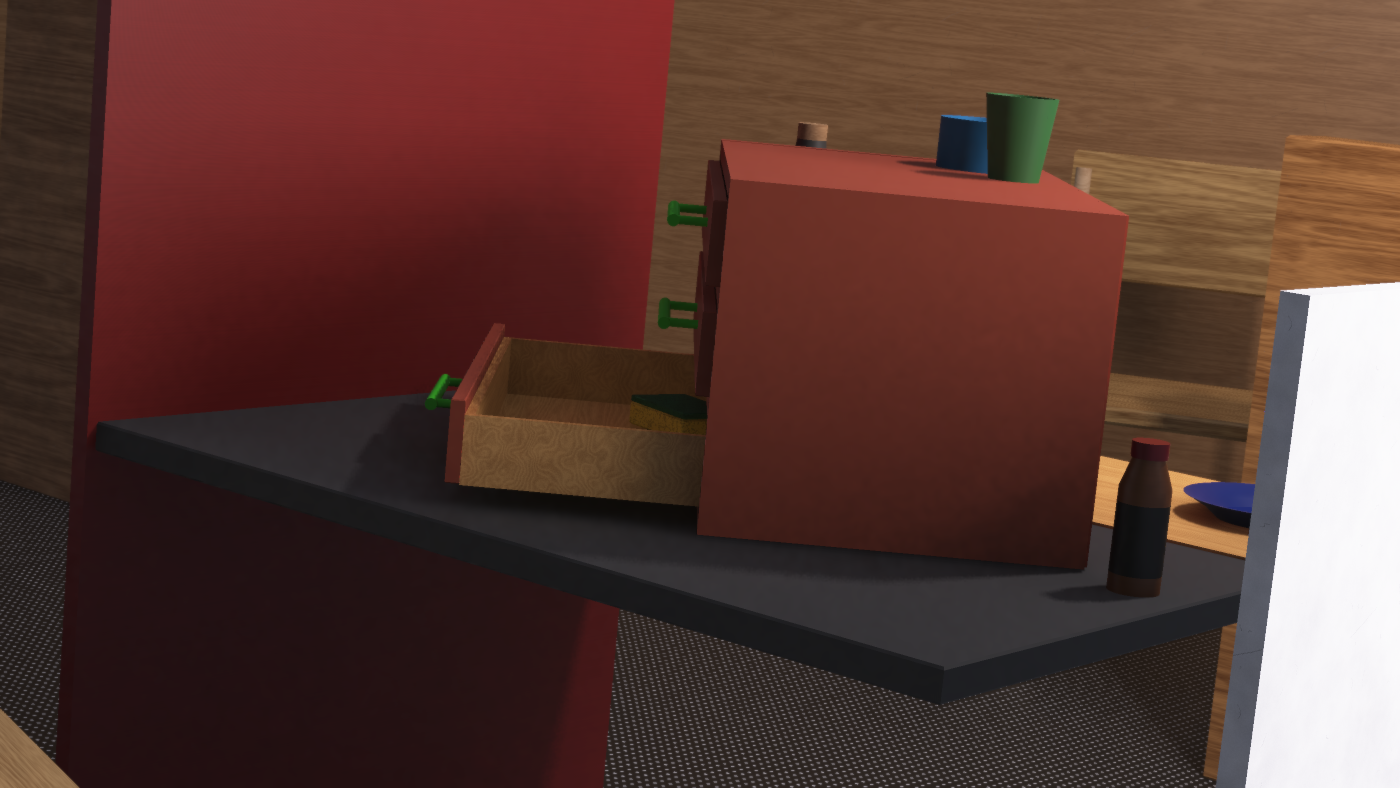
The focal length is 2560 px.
The bottle @ 1141,521 — how long is it?
0.4 ft
teleop here, will the bottle @ 1141,521 fit between the pads at 0.076 ft open?
no
Can you tell how far the sponge @ 669,413 is from the camera?
7.8 ft
How far apart, point to point, are the sponge @ 669,413 and the bottle @ 1141,521?
1.8 ft
